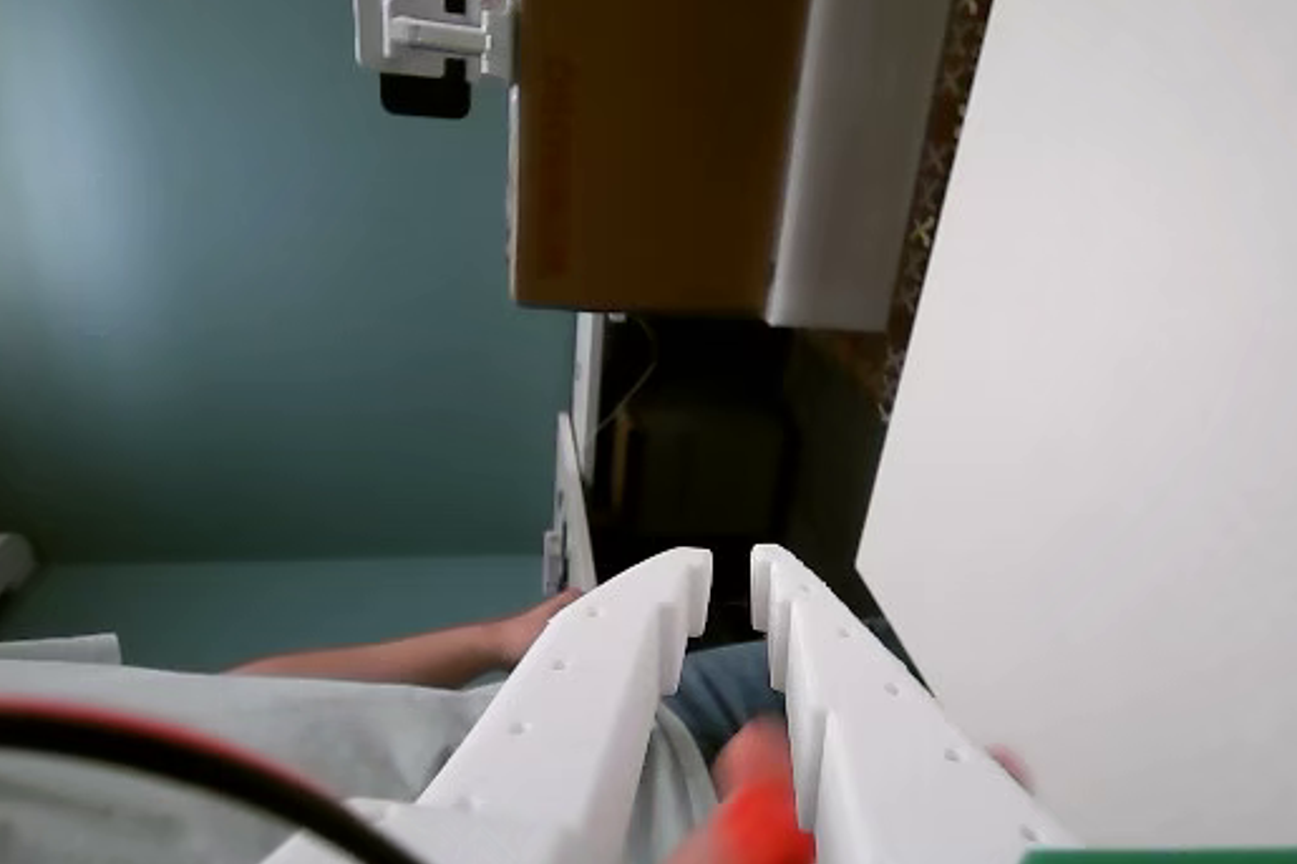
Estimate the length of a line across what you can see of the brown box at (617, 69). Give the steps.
Real size ≈ 25.3 cm
Endpoints: (518, 67), (795, 75)
Apparent size = sqrt((795 - 518)^2 + (75 - 67)^2) = 277 px
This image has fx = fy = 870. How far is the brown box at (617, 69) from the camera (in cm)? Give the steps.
Depth = focal length * real size / apparent size = 870 * 25.3 / 277 = 79.5 cm
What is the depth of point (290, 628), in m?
3.36
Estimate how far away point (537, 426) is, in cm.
338.6
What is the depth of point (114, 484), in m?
3.22
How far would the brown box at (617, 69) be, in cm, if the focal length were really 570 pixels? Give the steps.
Depth = focal length * real size / apparent size = 570 * 25.3 / 277 = 52.1 cm
